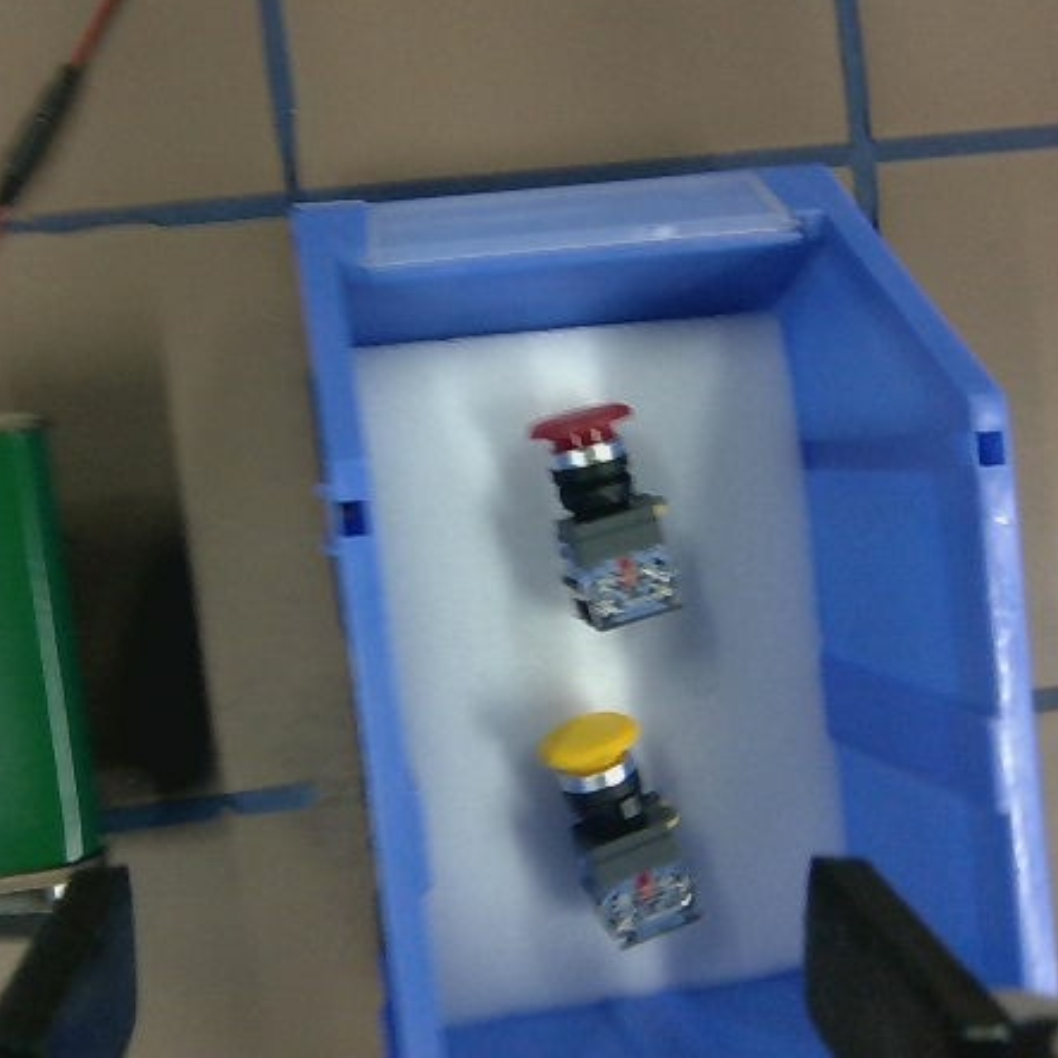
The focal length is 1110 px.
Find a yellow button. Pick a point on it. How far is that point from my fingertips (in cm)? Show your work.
Where the fingertips would meet: pixel (462, 885), depth ~ 16.0 cm
Yellow button: pixel (592, 742), depth ~ 39.9 cm
Ahead = object depth - fingertip depth = 39.9 - 16.0 = 23.9 cm
Right of the fingertips ~ 6.4 cm
Down from the fingertips ~ 3.5 cm
Total distance = sqrt(ahead**2 + right**2 + down**2) = sqrt(23.9**2 + 6.4**2 + 3.5**2) = 25.0 cm
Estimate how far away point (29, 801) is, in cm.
37.5
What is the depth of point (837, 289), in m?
0.391
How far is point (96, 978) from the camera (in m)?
0.128
